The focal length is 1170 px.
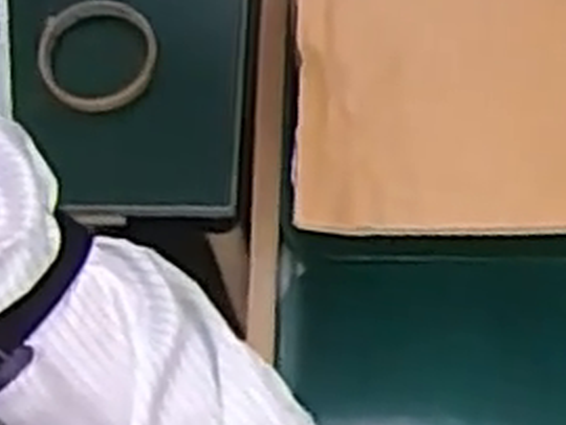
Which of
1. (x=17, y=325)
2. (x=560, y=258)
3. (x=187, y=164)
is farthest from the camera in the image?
(x=187, y=164)

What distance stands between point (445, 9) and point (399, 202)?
11.0 cm

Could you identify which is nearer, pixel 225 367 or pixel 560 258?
pixel 225 367

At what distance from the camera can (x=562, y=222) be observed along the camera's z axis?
19.72 inches

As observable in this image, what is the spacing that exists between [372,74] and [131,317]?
0.517ft

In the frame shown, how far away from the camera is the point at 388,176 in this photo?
0.52 metres

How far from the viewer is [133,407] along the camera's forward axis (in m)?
0.49

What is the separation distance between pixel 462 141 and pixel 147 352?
167 mm

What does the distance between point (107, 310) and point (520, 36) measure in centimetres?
23.0

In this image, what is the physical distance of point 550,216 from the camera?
19.69 inches

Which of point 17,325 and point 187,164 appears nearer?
point 17,325

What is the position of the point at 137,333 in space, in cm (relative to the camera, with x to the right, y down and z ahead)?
(-6.1, 5.1, 50.0)

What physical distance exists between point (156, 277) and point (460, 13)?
0.627 ft

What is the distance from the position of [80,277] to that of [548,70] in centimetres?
23.2

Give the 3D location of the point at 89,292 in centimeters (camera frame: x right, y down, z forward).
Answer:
(-8.2, 3.4, 50.0)

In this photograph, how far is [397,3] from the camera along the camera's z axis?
0.56 m

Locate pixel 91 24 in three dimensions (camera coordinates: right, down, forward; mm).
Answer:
(-145, -143, 894)

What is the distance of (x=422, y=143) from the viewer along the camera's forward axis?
52.4 centimetres

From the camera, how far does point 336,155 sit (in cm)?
52.5

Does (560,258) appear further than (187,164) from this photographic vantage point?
No

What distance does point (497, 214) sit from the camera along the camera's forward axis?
50.4cm

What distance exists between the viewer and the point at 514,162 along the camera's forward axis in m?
0.52

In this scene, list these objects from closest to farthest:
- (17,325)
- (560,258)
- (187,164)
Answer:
1. (17,325)
2. (560,258)
3. (187,164)
